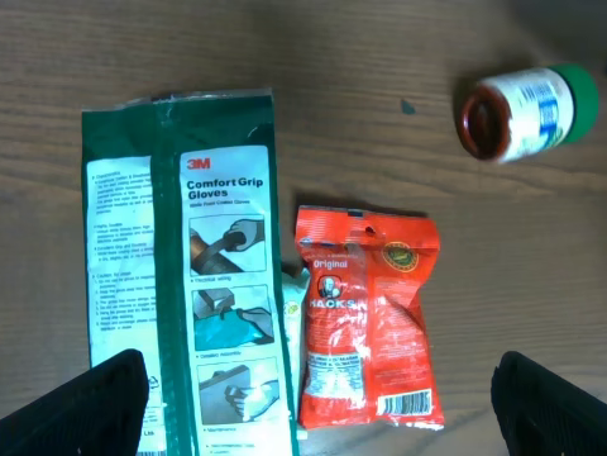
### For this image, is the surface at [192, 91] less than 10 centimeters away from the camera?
No

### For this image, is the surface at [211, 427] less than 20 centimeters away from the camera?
No

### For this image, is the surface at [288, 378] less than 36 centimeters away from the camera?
Yes

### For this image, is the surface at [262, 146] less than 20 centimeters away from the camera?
No

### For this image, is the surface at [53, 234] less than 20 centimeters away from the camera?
No

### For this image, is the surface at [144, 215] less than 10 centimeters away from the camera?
No

